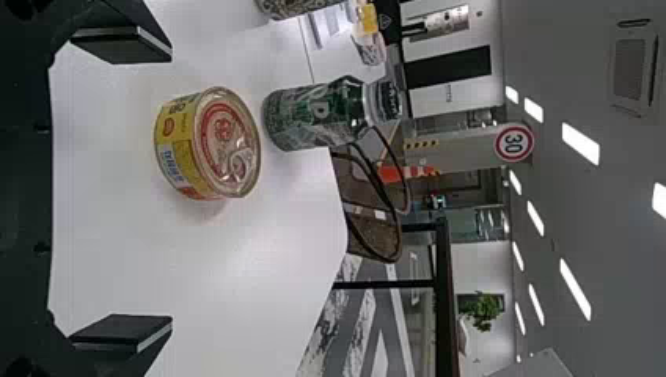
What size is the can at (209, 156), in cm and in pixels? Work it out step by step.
Physical size ≈ 6.7 cm
Opposite edges: (194, 95), (220, 199)
Size in the image = √((220 − 194)² + (199 − 95)²) = 107 px
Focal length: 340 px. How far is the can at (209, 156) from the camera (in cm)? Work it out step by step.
Distance from the camera = focal length × physical size / size in the image = 340 × 6.7 / 107 = 21.3 cm
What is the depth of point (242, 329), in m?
0.270
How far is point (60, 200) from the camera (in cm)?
15.4
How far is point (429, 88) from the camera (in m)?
7.858
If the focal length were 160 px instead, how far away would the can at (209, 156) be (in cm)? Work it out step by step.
Distance from the camera = focal length × physical size / size in the image = 160 × 6.7 / 107 = 10.0 cm
